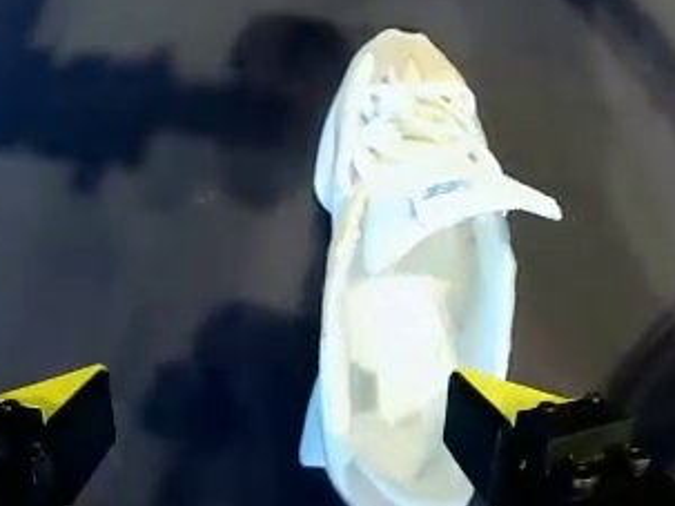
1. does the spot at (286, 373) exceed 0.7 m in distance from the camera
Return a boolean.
false
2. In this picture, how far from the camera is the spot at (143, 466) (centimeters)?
Its depth is about 26.2 cm.
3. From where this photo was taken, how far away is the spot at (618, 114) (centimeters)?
Estimated at 34.7 cm.
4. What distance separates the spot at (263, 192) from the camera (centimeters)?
The camera is 30.7 cm from the spot at (263, 192).
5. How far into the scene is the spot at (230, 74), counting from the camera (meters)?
0.326 m.
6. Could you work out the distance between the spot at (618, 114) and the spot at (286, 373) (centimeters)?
approx 34.1 cm
